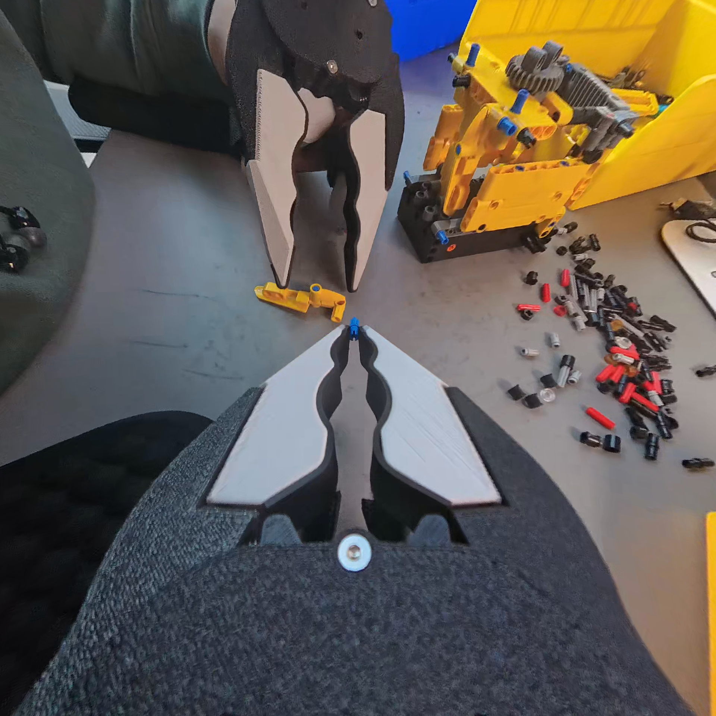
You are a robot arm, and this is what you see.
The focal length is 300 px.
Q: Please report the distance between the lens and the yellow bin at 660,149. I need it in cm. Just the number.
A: 23.4
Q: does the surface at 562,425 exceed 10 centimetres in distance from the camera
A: Yes
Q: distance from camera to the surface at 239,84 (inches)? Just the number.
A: 5.6
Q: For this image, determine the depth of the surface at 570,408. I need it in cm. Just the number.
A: 18.8
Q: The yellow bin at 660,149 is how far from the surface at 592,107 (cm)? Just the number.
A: 13.5
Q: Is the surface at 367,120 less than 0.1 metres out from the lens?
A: No
